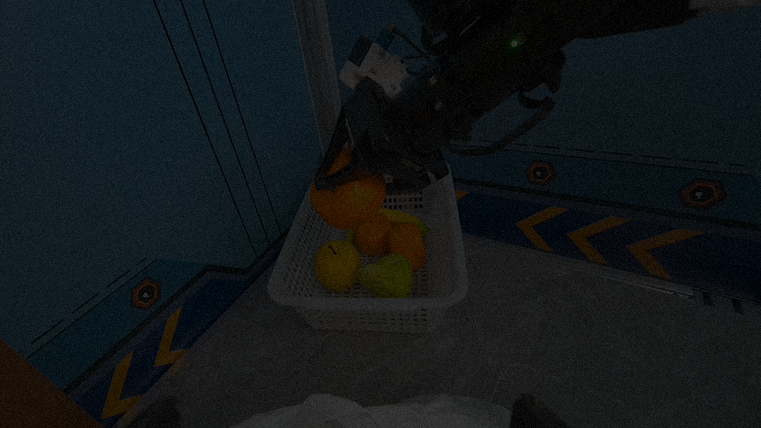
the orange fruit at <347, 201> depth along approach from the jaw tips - 23 centimetres.
